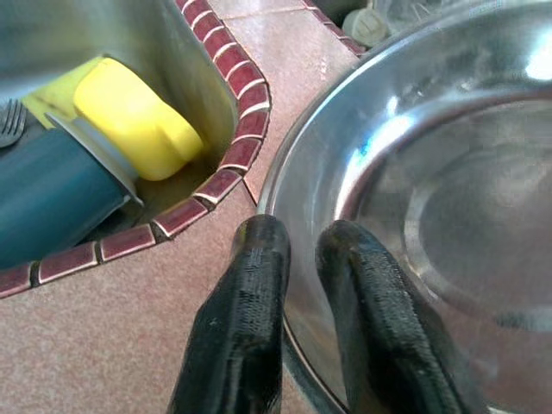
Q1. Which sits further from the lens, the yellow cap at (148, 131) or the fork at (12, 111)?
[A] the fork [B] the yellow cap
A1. A

